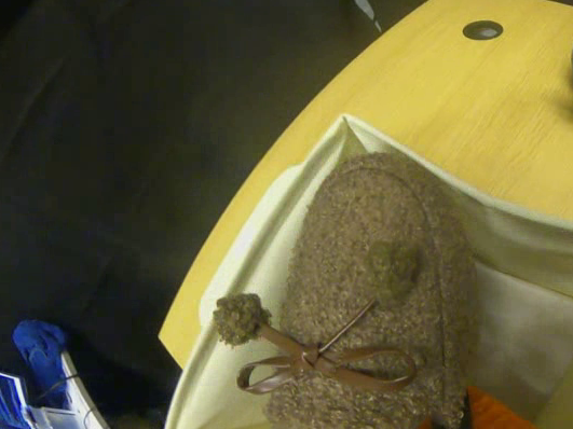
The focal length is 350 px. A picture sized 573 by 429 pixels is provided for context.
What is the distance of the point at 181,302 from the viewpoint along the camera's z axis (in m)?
0.454

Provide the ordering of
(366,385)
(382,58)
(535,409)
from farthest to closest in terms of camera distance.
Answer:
(382,58) → (535,409) → (366,385)

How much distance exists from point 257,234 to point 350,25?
87.5 centimetres

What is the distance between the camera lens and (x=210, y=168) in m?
0.837

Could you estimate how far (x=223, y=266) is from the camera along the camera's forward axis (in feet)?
1.406

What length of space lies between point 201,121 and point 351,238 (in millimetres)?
708

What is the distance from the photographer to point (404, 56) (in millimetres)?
423

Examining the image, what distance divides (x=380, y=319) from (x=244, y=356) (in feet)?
0.352

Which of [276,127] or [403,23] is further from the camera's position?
[276,127]

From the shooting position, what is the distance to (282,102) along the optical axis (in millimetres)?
863

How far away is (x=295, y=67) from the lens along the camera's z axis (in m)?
0.822

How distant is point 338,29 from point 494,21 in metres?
0.511

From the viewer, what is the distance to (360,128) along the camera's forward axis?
0.179m

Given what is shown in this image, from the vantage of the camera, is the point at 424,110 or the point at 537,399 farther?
the point at 424,110

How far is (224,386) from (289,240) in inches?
4.22

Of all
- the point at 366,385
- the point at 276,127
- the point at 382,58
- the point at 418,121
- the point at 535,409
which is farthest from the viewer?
the point at 276,127

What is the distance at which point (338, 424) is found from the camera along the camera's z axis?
3.87 inches

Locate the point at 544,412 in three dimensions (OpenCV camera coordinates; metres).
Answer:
(0.168, 0.167, 0.165)

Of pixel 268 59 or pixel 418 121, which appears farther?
pixel 268 59

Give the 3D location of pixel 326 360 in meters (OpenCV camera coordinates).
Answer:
(0.010, 0.058, 0.115)

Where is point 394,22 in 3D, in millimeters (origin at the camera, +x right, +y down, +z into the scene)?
(209, -588, 786)

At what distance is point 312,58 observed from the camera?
0.831m

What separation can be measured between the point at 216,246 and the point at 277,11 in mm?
605
